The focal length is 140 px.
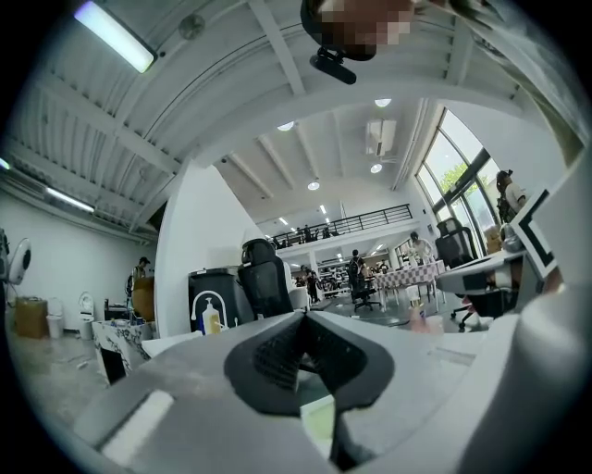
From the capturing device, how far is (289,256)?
6.939 meters

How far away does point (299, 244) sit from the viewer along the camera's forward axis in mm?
6790

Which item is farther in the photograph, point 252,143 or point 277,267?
point 252,143

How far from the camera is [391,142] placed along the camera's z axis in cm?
396.1

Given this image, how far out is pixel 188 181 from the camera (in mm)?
1259

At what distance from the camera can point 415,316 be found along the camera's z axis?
14.28 inches

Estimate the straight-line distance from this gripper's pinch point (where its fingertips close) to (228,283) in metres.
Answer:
1.223

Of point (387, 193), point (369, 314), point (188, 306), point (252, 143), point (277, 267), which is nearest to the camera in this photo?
point (277, 267)

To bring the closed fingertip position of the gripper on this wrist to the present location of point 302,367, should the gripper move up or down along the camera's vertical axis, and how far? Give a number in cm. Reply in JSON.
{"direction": "down", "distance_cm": 94.5}

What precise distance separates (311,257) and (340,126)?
5.573 metres

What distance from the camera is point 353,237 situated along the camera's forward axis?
610.0 cm

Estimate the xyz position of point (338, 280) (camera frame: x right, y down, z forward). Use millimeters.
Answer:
(1768, 1825, 6256)

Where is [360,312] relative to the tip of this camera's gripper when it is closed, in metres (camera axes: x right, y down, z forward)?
(1.271, 1.470, 2.540)

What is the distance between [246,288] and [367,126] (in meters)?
5.393

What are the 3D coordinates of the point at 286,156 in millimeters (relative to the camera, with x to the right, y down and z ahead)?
(-593, -3608, 5434)

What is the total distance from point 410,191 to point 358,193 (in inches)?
95.98

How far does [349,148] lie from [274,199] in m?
4.530

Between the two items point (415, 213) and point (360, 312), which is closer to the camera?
point (360, 312)

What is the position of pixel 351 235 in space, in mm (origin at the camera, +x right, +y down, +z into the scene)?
(2355, -243, 6118)

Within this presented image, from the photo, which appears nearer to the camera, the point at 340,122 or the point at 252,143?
the point at 340,122

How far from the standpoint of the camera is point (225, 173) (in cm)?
532.0

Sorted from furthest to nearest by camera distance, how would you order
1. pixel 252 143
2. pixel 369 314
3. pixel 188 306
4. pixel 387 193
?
pixel 387 193 > pixel 252 143 > pixel 369 314 > pixel 188 306

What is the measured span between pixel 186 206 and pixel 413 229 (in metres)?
7.514

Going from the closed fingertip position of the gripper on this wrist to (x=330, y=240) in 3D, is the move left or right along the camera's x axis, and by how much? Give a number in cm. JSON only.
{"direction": "right", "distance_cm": 141.1}

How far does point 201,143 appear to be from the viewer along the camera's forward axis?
1.348 metres

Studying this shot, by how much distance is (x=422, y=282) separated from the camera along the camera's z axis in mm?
1670

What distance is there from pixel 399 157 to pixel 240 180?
6.997 m
